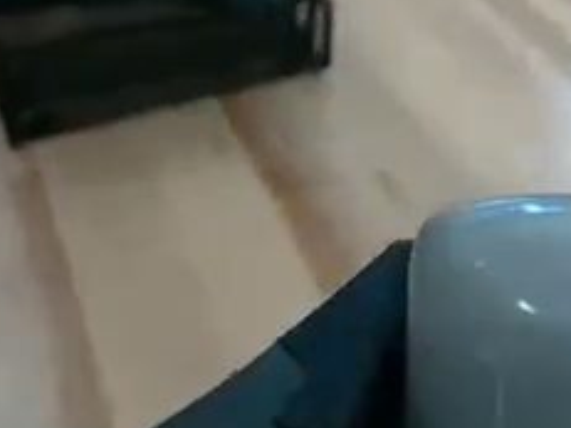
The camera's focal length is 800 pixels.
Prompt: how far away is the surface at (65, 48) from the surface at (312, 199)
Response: approximately 5.9in

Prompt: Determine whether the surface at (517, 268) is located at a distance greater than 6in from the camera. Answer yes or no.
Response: no

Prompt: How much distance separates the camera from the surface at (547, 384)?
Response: approximately 2.8in

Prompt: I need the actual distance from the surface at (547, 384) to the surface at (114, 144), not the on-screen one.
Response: approximately 15.2in

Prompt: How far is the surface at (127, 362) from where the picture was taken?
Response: approximately 13.6in

